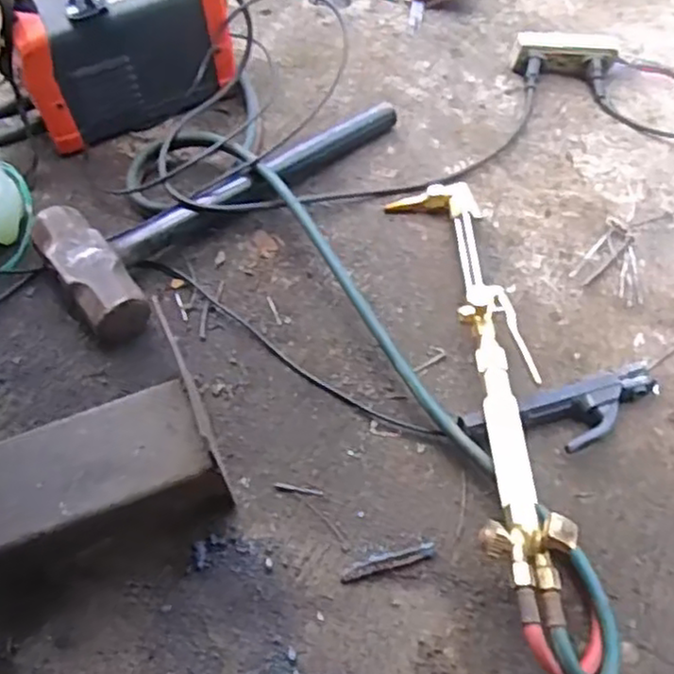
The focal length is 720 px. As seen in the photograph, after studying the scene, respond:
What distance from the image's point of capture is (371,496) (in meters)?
0.644

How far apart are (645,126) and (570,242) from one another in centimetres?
23.0

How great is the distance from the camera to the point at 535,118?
882 millimetres

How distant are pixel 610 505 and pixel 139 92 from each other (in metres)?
0.676

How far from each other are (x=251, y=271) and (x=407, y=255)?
171 millimetres

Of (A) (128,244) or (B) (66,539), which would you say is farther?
(A) (128,244)

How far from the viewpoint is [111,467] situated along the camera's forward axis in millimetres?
571

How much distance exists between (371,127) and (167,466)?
1.594 feet

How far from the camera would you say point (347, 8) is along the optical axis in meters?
1.006

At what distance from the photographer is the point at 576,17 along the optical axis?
1.035 m

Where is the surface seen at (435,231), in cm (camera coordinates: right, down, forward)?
(10.9, -11.6, 79.1)

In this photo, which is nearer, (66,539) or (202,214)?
(66,539)

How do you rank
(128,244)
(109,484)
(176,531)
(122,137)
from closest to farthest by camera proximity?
(109,484) < (176,531) < (128,244) < (122,137)

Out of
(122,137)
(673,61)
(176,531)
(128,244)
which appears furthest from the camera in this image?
(673,61)

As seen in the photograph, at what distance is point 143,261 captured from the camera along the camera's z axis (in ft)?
2.494

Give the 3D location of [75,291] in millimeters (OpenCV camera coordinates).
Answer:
(-259, -45, 709)

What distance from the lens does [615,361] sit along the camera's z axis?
2.323ft

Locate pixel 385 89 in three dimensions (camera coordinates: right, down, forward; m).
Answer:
(0.062, -0.316, 0.914)

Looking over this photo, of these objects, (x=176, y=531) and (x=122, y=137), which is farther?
(x=122, y=137)

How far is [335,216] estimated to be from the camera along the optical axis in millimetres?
814

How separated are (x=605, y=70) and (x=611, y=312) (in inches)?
14.68

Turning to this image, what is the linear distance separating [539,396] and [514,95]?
1.424 ft

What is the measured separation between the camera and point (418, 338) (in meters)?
0.730
